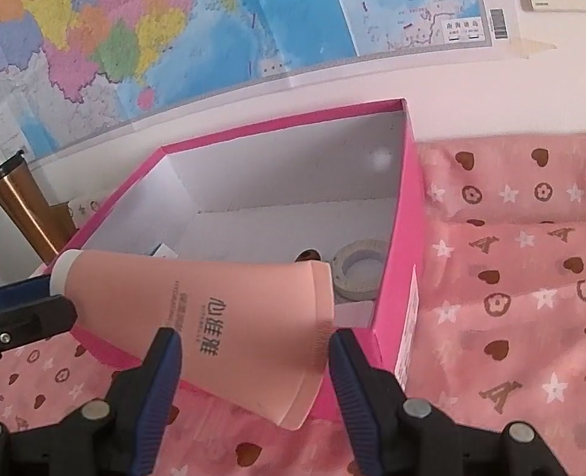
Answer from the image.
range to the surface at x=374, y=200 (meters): 0.39
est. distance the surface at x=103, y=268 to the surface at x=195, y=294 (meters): 0.06
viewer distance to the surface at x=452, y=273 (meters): 0.29
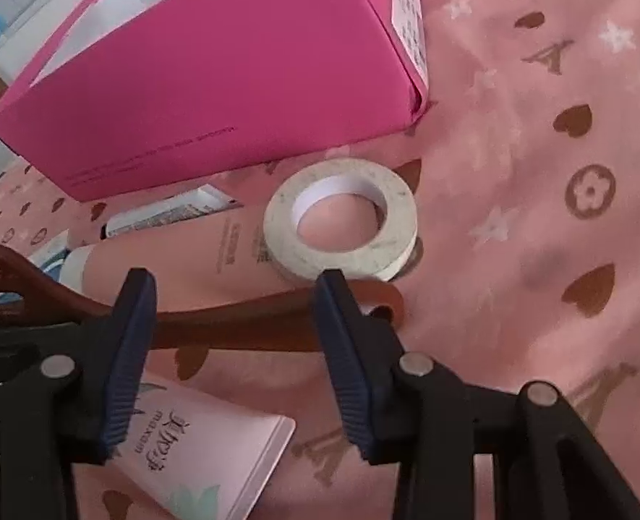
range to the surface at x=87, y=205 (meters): 0.32
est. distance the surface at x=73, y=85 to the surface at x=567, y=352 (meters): 0.25
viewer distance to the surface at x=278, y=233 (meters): 0.17
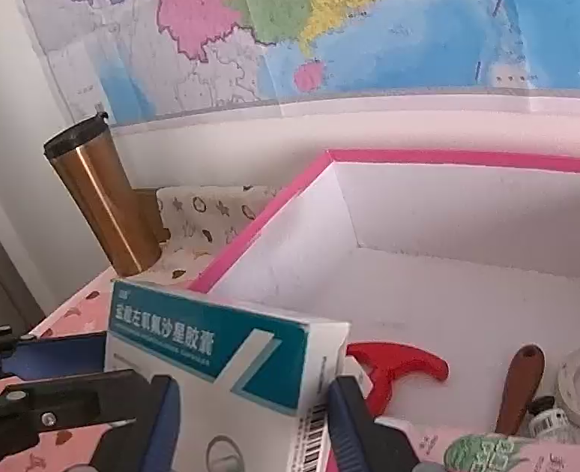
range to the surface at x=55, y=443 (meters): 0.33
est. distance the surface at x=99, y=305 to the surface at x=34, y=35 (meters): 0.49
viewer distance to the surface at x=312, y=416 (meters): 0.11
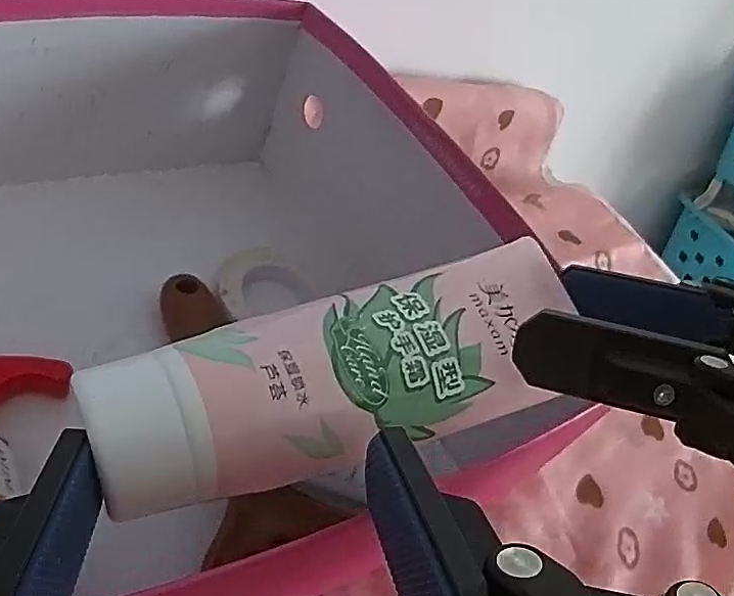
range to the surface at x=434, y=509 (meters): 0.09
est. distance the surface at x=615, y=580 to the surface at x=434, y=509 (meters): 0.22
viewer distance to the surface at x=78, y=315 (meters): 0.25
